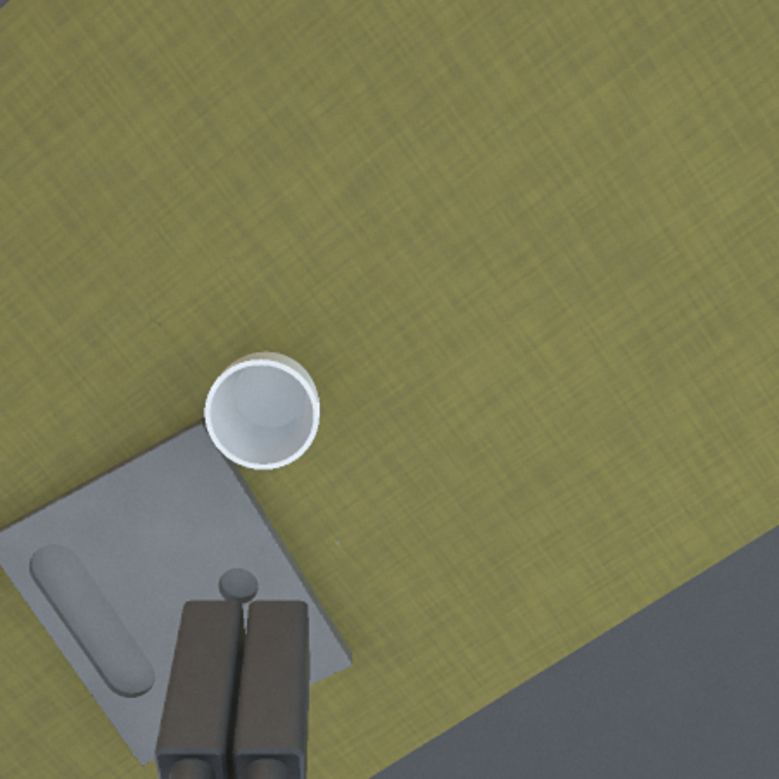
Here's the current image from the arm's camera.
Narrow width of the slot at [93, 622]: 1.0 in
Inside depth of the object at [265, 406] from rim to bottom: 1.3 in
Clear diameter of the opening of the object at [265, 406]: 1.6 in
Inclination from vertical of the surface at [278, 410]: 90°
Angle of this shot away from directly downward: 15°
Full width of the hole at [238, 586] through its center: 0.7 in
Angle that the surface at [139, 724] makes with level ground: 0°
